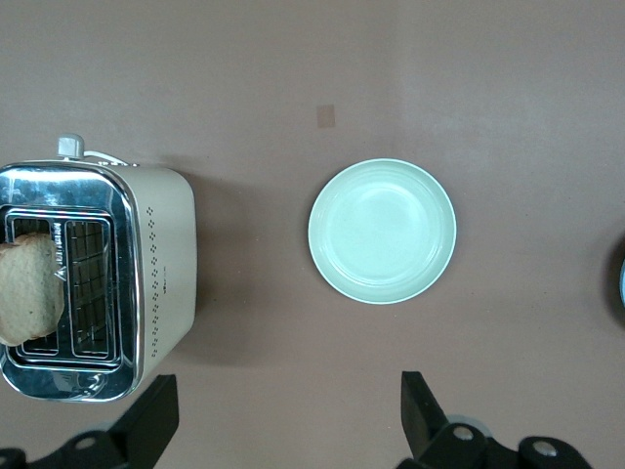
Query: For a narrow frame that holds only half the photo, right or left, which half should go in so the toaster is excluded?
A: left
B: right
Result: B
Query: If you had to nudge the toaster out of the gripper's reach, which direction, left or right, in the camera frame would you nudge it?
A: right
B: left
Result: B
